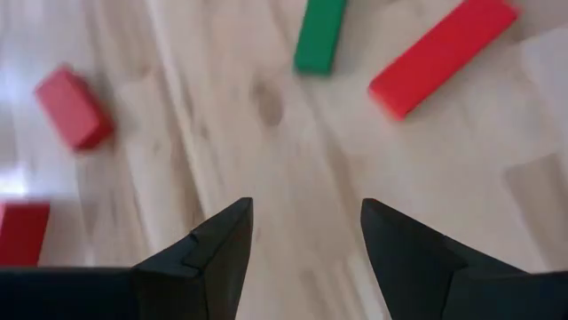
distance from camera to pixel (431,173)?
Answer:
0.169 metres
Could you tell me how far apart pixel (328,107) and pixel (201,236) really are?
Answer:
0.133 metres
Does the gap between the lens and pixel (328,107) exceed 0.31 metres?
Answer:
no
